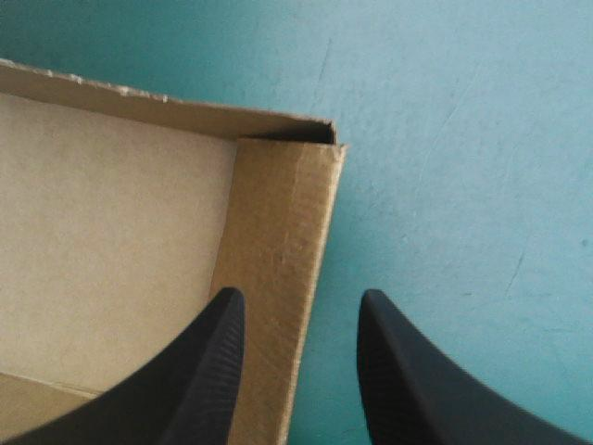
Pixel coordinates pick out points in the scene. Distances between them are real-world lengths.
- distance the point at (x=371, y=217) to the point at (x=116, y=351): 6.8 inches
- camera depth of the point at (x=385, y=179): 10.8 inches
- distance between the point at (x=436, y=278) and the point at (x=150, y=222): 6.8 inches
